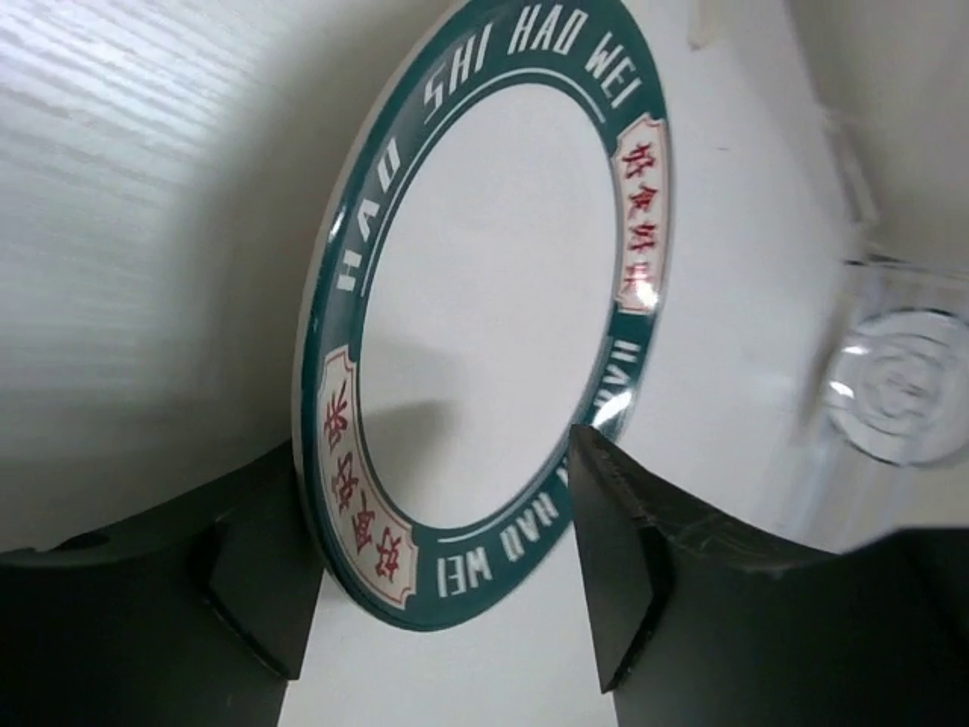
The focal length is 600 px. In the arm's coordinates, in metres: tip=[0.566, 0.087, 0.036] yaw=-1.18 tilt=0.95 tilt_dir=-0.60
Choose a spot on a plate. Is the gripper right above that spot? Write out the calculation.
Plate: at (489, 268)
Spot straight below the gripper: (405, 415)
Error right in the image ≈ 0.036 m
Error up in the image ≈ 0.033 m
Image right, in the arm's axes = (cos(yaw), sin(yaw)) = (cos(-1.18), sin(-1.18)) = (0.381, -0.925)
Image up, in the arm's axes = (-sin(yaw), cos(yaw)) = (0.925, 0.381)
Move = error right * image right + error up * image up = 0.036 * (0.381, -0.925) + 0.033 * (0.925, 0.381) = (0.044, -0.021) m
Goal = tip + move = (0.566, 0.087) + (0.044, -0.021) = (0.610, 0.066) m
Distance to move = sqrt(0.044^2 + (-0.021)^2) = 0.049 m
Lined up (within 0.02 m)? 0.049 >= 0.02, so no
